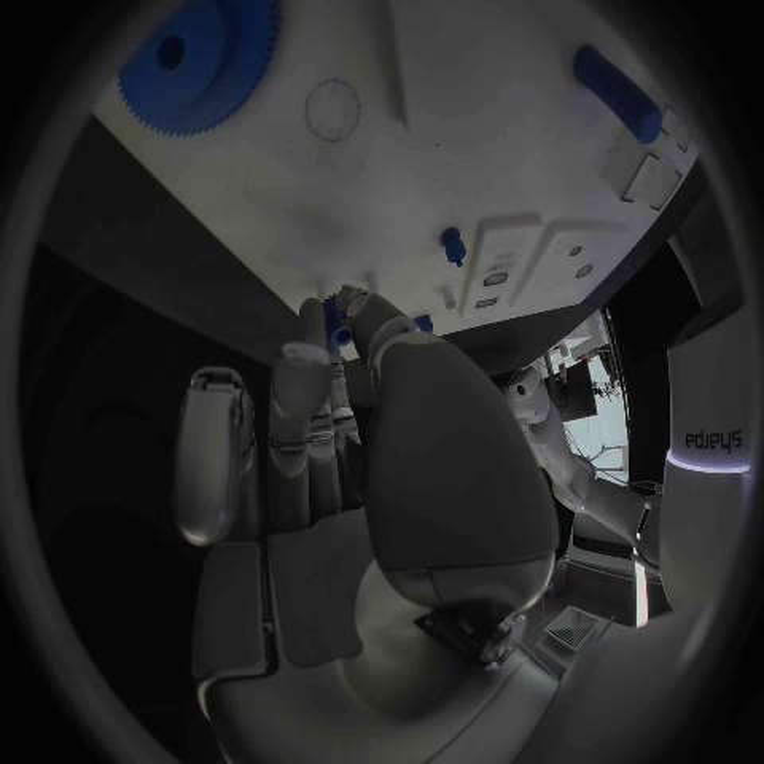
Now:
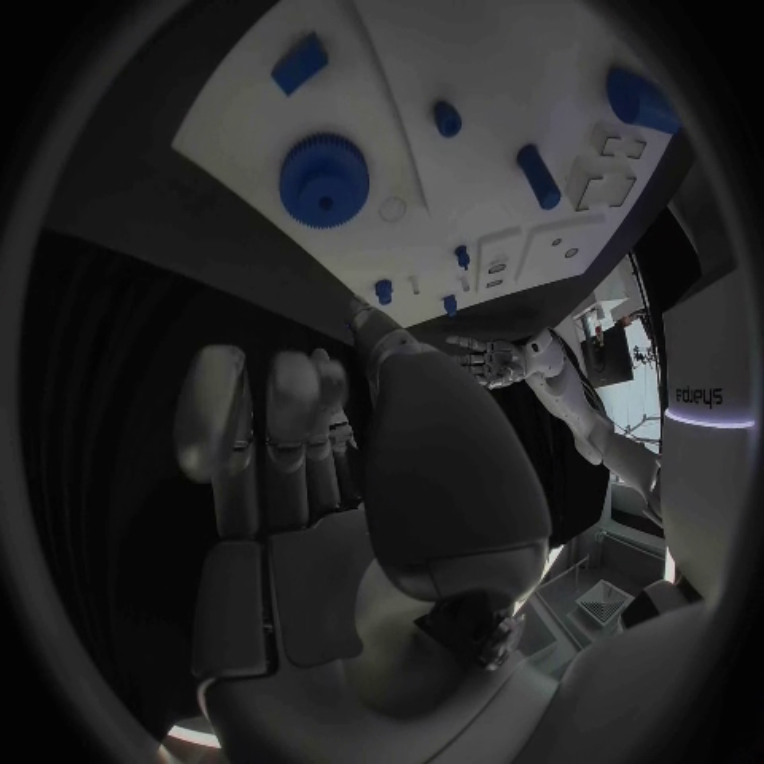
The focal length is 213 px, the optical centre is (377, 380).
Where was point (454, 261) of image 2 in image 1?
[439, 255]
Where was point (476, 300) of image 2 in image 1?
[459, 325]
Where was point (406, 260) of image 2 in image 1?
[360, 239]
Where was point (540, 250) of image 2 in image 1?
[553, 260]
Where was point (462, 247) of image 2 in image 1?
[453, 231]
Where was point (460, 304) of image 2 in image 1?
[438, 329]
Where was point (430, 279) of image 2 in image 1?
[397, 283]
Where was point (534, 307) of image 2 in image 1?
[516, 342]
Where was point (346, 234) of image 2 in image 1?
[245, 165]
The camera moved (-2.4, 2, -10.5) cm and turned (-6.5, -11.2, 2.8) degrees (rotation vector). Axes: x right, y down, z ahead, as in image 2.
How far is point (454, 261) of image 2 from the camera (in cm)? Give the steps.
Same point in image 1: (439, 255)
Lens distortion: too large to triangulate
Depth by eye ≈ 23.5 cm
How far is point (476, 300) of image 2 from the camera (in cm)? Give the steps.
Same point in image 1: (459, 325)
Lens distortion: too large to triangulate
Depth by eye ≈ 33.9 cm
